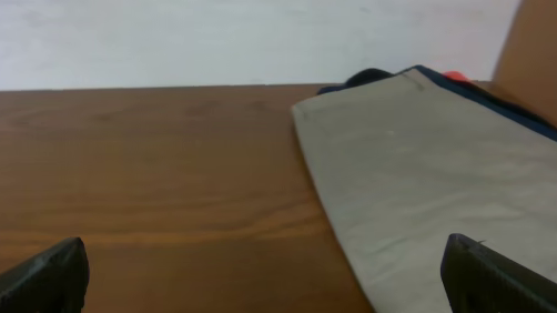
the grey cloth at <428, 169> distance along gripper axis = 247 millimetres
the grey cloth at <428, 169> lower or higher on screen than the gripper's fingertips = higher
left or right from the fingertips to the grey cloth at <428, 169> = right
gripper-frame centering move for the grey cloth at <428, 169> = 168 millimetres to the right and 113 millimetres down
